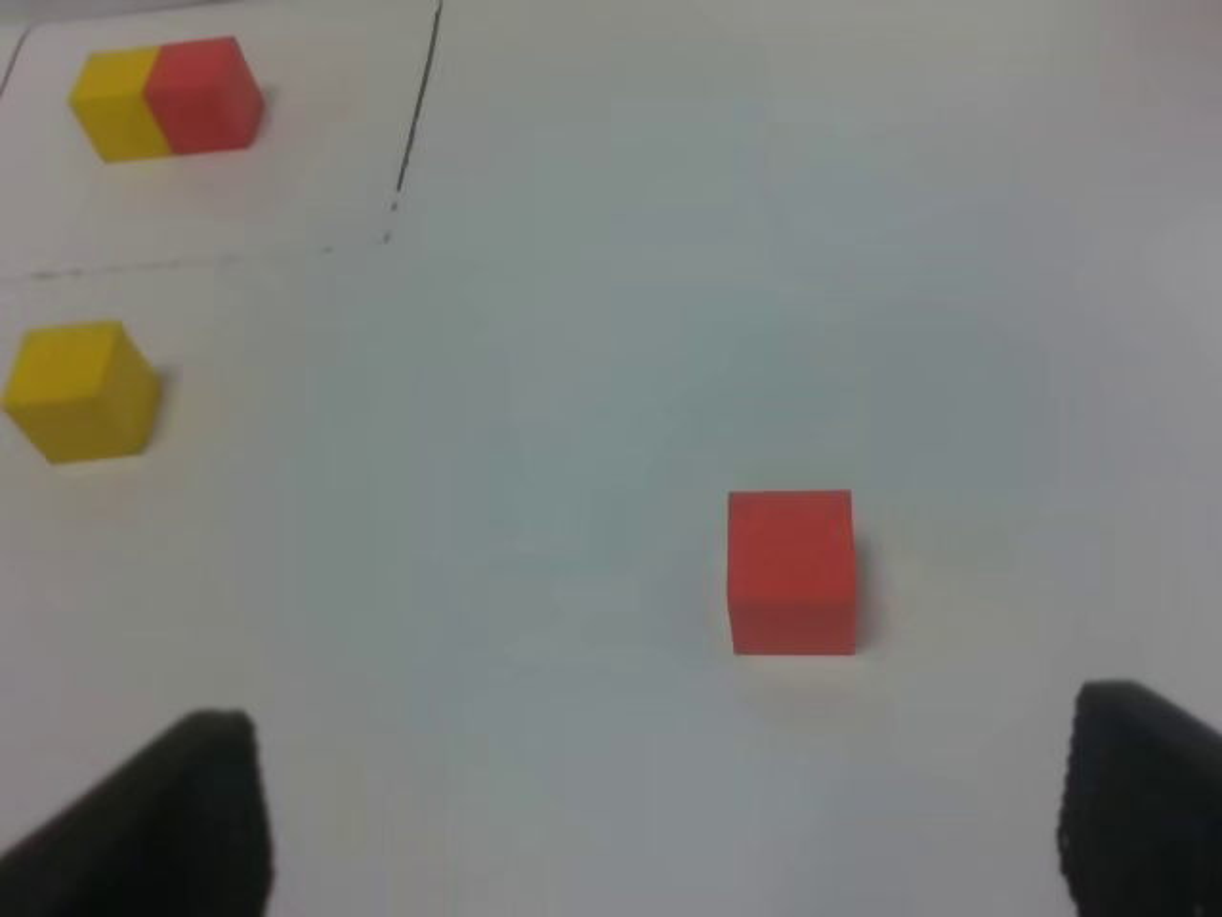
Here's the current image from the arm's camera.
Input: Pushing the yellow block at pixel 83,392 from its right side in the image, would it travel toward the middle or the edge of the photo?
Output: The edge
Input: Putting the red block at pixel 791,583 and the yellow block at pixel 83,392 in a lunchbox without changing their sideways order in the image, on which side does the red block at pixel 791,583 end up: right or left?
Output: Right
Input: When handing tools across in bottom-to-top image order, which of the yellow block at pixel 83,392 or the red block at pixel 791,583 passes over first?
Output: The red block
